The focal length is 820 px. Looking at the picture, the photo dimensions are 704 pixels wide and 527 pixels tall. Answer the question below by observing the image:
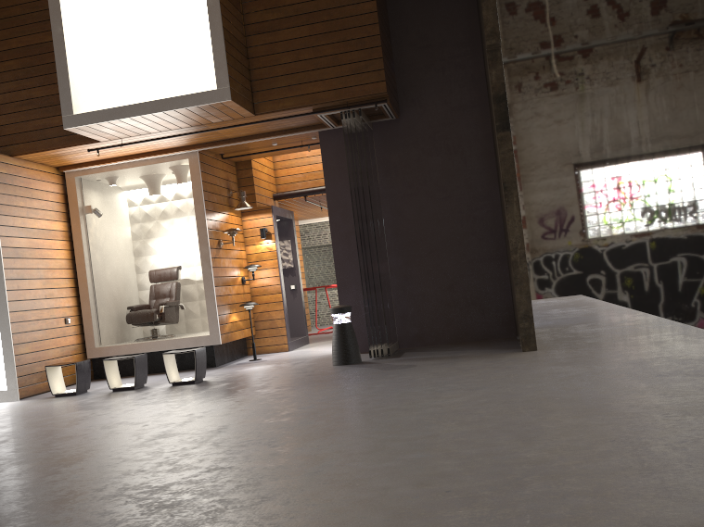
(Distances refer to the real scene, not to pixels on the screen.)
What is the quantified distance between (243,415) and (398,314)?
4.83m

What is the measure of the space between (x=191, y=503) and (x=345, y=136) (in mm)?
6785

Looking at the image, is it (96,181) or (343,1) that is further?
(96,181)

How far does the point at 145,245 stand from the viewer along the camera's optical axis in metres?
13.2

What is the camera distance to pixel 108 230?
12382 millimetres

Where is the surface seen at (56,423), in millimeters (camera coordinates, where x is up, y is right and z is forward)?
(-1428, -2635, 7160)

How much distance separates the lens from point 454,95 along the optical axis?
35.6 ft

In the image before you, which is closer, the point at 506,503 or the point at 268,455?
the point at 506,503

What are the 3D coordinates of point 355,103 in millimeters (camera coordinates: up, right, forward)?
(1896, 40, 9810)

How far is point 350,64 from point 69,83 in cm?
321

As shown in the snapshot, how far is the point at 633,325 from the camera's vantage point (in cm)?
1036

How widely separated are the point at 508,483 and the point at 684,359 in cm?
381

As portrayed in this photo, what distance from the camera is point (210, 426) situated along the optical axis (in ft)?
19.6

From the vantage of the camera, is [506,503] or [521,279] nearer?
[506,503]

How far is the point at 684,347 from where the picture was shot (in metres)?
7.48

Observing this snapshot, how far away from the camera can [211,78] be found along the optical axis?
10734mm

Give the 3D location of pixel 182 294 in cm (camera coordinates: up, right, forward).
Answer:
(-49, -272, 1305)

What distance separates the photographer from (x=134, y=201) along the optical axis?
43.3 ft

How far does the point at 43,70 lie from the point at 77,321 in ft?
11.3

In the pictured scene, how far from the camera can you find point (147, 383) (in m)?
10.1

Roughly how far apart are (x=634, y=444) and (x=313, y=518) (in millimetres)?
1652

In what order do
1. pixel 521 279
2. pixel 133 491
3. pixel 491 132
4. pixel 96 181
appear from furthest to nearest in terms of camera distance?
pixel 96 181 > pixel 491 132 > pixel 521 279 > pixel 133 491

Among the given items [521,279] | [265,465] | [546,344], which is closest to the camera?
[265,465]
